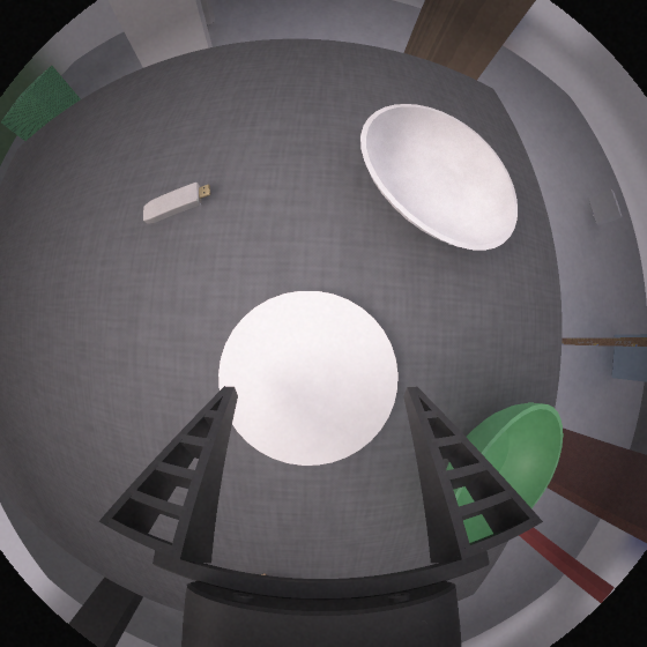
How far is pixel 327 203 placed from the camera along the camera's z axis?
0.420 feet

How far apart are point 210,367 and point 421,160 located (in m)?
0.184

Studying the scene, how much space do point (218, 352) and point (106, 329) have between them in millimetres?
85

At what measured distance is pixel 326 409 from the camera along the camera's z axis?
0.120 metres

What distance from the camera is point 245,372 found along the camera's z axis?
0.385 ft

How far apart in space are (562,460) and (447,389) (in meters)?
1.220

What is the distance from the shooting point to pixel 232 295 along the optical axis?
0.122 m

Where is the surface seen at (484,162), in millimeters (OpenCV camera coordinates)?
(113, -113, 119)

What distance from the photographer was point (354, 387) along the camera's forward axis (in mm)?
121

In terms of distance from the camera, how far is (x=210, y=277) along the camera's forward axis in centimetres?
12.2

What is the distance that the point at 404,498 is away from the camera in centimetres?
12.5

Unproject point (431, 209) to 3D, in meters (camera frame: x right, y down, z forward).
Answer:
(0.066, -0.070, 0.129)

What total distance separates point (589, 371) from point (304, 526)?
1.986 meters

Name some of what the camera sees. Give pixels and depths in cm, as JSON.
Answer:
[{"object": "plug", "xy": [175, 202], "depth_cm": 11.4}, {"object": "coaster", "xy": [310, 377], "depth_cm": 12.0}, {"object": "bowl", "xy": [517, 454], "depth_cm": 12.3}]

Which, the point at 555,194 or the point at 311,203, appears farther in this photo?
the point at 555,194

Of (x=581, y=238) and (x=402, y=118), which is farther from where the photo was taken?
(x=581, y=238)

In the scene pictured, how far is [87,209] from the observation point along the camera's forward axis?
0.114 meters

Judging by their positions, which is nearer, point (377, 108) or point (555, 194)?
point (377, 108)
